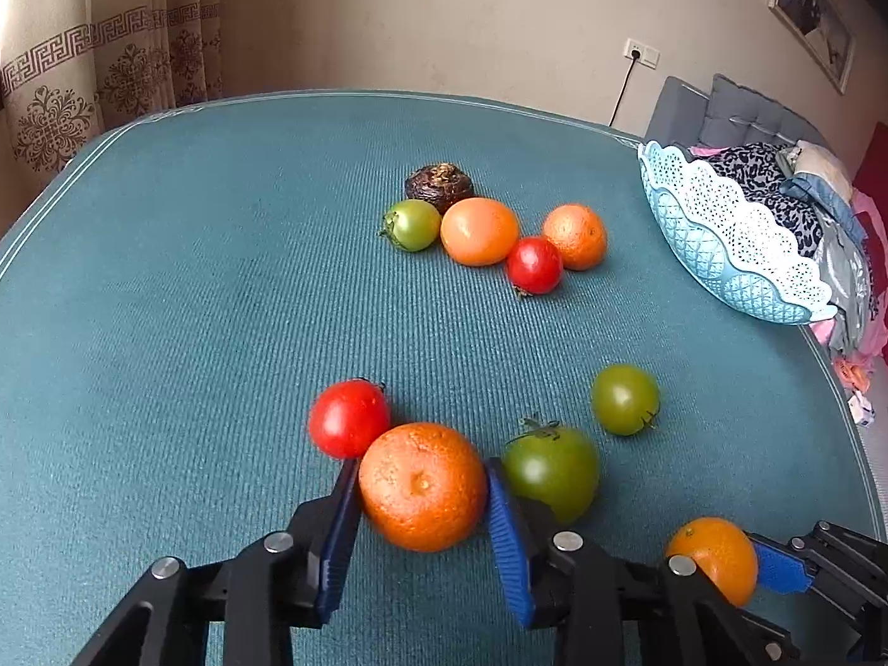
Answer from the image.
### Using top-left origin pixel coordinates, which of the big green tomato located at [550, 473] or the red tomato located at [533, 265] has the minimum vertical coordinate?
The red tomato

### In a NumPy image array indexed as img[row, col] with row 0 at the top, is the row index of the dark brown fruit located at [439, 183] larger than that of the big green tomato located at [550, 473]?
No

### Which fits the blank to make this true, closer to or farther from: 'the red tomato located at [533, 265] is ___ the camera than the rough orange tangerine located at [423, 485]'?
Farther from

### With equal real widths, which would appear wider in the image: the dark brown fruit located at [439, 183] or the big green tomato located at [550, 473]?
The big green tomato

### If this photo were flipped upside down, would the orange fruit located at [479, 230] appear below the rough orange tangerine located at [423, 485]?
Yes

